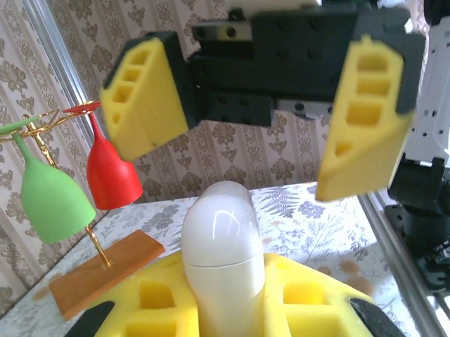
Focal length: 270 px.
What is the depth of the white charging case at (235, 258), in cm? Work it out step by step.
Actual size ≈ 2.0 cm
Edges: (182, 261), (264, 257)
Size in pixels = √((264 - 182)² + (261 - 257)²) = 82 px
Depth = focal length × actual size / size in pixels = 270 × 2.0 / 82 = 6.6 cm
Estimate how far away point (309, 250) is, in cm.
49.1
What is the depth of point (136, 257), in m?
0.574
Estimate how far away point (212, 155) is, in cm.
80.0
